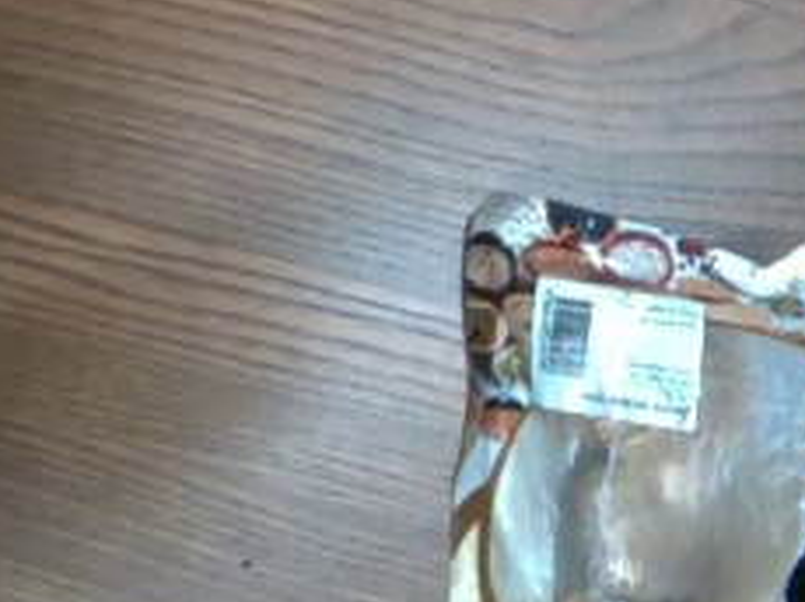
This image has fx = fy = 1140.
Is the white barcode label near (614, 334) less than 100 millimeters wide from edge to edge? (yes/no)
Yes

Tell me: right or left, which way does the white barcode label near (614, 334) have to move to be centred across the width of the photo?
Left

